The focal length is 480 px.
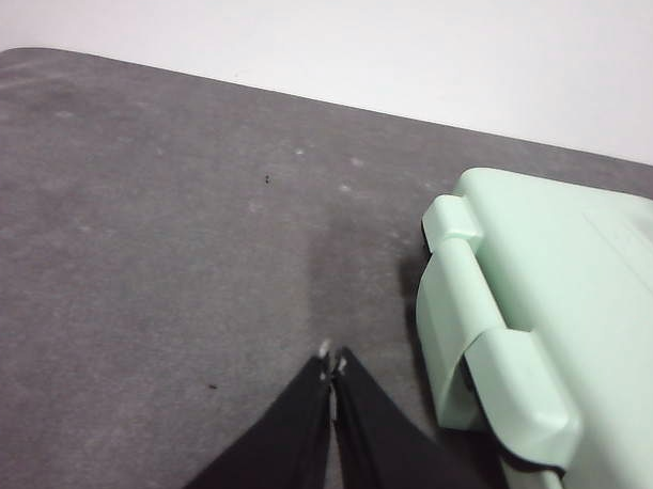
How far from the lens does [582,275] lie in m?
0.241

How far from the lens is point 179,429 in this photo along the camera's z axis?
0.230 metres

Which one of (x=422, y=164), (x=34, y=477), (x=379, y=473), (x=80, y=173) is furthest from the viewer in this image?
(x=422, y=164)

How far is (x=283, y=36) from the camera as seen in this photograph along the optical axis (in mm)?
642

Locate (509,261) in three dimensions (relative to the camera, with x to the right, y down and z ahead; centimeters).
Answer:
(9.4, 0.9, 25.0)

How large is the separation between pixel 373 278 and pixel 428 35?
42.5cm

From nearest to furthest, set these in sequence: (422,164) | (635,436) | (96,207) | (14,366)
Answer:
1. (635,436)
2. (14,366)
3. (96,207)
4. (422,164)

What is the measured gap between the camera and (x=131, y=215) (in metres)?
0.365

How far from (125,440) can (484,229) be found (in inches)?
8.47

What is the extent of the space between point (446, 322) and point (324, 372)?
0.524ft

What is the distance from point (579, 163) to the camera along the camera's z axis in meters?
0.682

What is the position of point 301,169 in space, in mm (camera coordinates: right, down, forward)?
(-25, -76, 489)

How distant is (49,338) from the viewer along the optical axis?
0.848 ft

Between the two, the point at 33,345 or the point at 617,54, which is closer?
the point at 33,345

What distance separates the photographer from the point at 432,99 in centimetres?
69.2

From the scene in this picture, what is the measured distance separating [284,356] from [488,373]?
122 mm

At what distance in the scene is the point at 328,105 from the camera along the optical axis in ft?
2.242

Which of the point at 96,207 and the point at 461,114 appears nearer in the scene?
the point at 96,207

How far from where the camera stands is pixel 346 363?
0.357 feet

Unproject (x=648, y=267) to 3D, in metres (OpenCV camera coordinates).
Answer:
(0.173, 0.012, 0.261)

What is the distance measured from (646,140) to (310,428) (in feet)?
2.710

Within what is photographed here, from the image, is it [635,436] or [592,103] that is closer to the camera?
[635,436]

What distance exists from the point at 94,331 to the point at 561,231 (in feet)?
0.879
